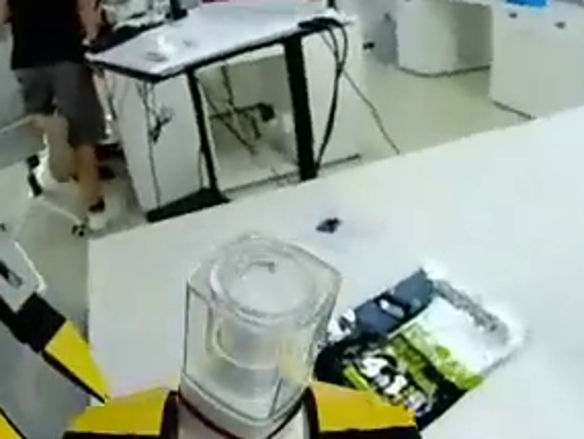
true distance the point at 265,70 to the point at 562,42 = 6 ft.
the point at 537,189-to-point at 480,91 depth gap = 9 ft.
the point at 265,70 camera depth = 7 ft.
3D dist the point at 263,81 to the point at 240,206 = 6 ft.
camera range to the point at 562,42 = 7 ft.
